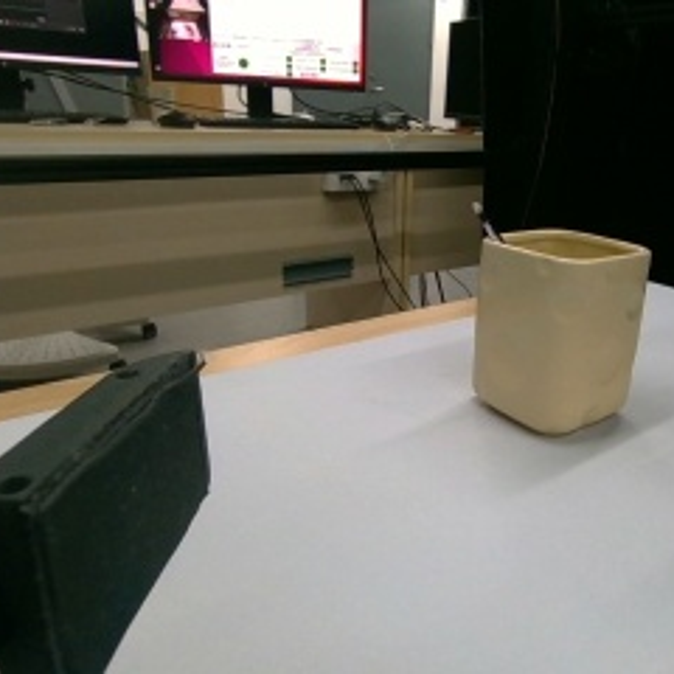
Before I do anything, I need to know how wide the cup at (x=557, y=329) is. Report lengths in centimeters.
9.9 cm.
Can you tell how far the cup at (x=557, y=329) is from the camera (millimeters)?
337 mm.
